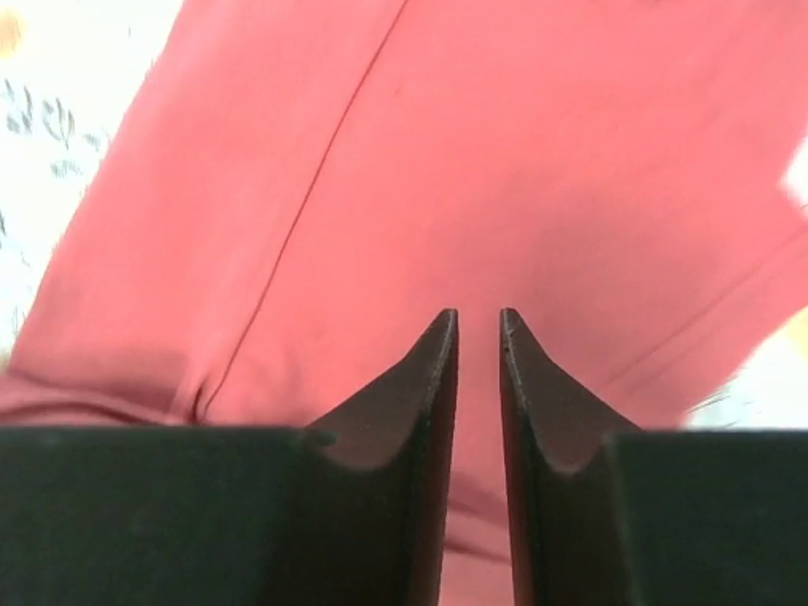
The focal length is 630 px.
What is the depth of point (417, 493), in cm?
7.4
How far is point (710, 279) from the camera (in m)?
0.206
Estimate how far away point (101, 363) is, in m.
0.248
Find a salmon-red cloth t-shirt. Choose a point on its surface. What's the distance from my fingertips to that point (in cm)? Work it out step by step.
Where the fingertips would meet: pixel (476, 323), depth ~ 14.9 cm
Salmon-red cloth t-shirt: pixel (444, 83), depth ~ 23.1 cm
Forward = object depth - fingertip depth = 23.1 - 14.9 = 8.2 cm
Right of the fingertips ~ -1.3 cm
Down from the fingertips ~ -7.8 cm
Distance = sqrt(forward**2 + right**2 + down**2) = sqrt(8.2**2 + (-1.3)**2 + (-7.8)**2) = 11.4 cm
